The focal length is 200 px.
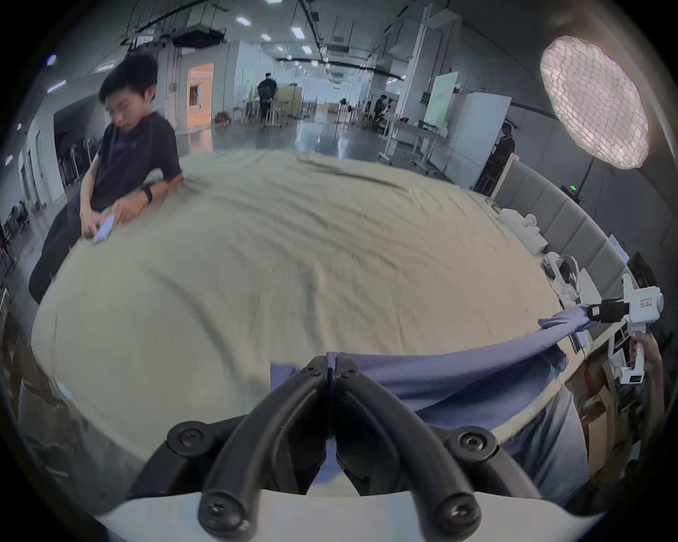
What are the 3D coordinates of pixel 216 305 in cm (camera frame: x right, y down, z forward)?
(-18.0, 4.9, 25.8)

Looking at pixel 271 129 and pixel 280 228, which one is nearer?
pixel 280 228

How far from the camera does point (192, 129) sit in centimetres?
385.6

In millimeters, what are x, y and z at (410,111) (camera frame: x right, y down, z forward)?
(1956, -4422, 4139)

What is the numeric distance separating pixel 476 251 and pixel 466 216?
0.890 feet

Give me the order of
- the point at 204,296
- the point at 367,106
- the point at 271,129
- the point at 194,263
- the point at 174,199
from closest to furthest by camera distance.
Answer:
the point at 204,296, the point at 194,263, the point at 174,199, the point at 271,129, the point at 367,106

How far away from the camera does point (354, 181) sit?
67.8 cm

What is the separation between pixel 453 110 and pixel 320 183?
4171 mm

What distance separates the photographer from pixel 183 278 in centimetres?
27.2

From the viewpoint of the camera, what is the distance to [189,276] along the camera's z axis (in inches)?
11.02

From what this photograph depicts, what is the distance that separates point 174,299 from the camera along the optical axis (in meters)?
0.244

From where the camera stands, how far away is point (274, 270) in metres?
0.324

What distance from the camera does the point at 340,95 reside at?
4810 millimetres

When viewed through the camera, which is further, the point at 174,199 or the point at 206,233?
the point at 174,199

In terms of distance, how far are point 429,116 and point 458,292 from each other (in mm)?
4620

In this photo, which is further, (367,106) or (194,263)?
(367,106)

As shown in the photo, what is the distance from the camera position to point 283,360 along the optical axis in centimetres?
22.7

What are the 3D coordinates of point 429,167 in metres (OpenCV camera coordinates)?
(1.776, -2.071, 3.355)

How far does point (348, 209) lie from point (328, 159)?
47.8 cm

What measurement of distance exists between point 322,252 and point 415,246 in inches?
8.99

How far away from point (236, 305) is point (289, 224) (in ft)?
0.719

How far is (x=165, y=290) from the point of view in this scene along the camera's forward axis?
9.79 inches

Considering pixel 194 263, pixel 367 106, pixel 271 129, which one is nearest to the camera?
pixel 194 263
